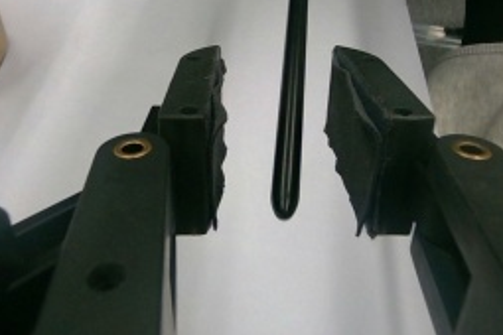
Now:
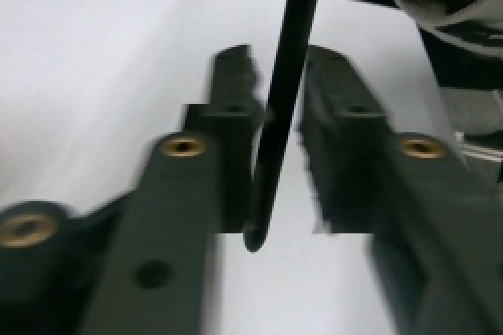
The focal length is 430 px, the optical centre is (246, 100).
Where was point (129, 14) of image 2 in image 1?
out of view
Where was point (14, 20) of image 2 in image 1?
out of view
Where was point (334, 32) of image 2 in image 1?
out of view
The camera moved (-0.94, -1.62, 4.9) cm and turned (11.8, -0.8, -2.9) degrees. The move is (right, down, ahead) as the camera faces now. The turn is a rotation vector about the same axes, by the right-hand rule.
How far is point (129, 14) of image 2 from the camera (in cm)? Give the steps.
Same point in image 1: out of view, so can't triangulate
Depth by eye ~ 42.1 cm
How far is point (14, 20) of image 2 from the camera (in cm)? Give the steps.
Same point in image 1: out of view, so can't triangulate
Depth by eye ~ 38.9 cm
